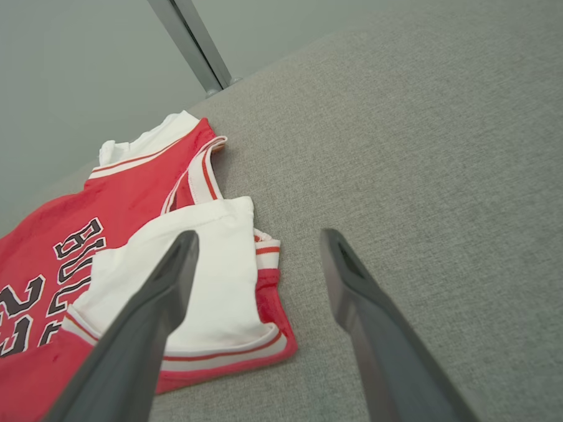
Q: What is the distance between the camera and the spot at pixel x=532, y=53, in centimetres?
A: 23.1 centimetres
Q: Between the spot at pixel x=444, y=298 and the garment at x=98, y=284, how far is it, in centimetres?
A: 21.5 centimetres
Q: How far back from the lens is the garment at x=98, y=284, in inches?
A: 8.1 inches
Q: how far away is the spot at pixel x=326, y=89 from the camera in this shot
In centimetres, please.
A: 29.3 centimetres
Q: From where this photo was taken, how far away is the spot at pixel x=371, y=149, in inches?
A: 8.8 inches
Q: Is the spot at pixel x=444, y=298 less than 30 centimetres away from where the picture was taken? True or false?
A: True
